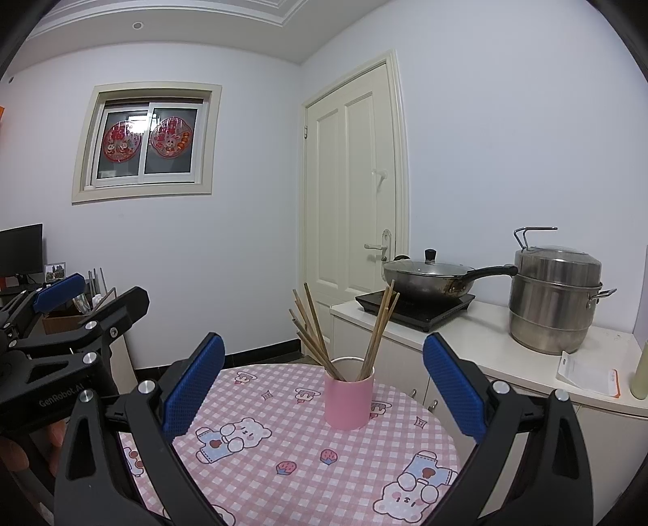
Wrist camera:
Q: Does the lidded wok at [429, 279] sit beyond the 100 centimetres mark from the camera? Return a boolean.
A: False
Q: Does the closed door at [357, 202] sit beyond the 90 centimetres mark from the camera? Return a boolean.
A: True
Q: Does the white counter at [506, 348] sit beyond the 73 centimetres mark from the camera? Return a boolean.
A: False
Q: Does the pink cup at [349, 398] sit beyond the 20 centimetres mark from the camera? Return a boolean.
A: True
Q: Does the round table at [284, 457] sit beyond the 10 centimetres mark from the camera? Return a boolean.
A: True
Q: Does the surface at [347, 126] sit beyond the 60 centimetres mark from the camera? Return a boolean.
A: True
